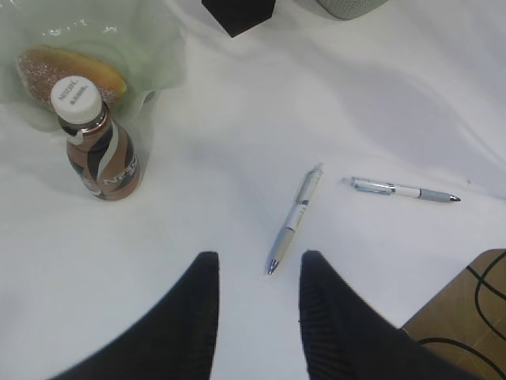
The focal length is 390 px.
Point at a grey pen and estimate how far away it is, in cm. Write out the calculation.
Location: (311, 180)
Endpoints: (269, 275), (319, 163)
Span in the image = sqrt((319 - 269)^2 + (275 - 163)^2) = 123 px
True span ≈ 14.9 cm
Distance = focal length * true span / span in the image = 390 * 14.9 / 123 = 47.2 cm
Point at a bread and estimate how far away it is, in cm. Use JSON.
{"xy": [43, 65], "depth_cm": 39.9}
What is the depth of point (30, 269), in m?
0.385
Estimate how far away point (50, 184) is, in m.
0.418
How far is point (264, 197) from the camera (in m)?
0.450
